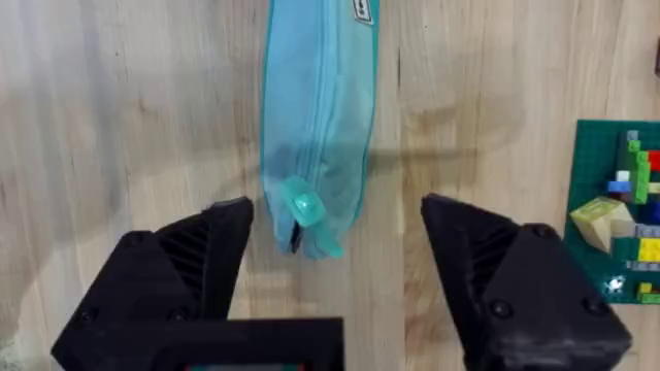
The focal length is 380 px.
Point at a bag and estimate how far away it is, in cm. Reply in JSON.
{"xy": [322, 51], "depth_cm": 21.2}
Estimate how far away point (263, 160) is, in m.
0.292
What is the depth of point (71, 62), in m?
0.301
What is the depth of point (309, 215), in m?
0.212
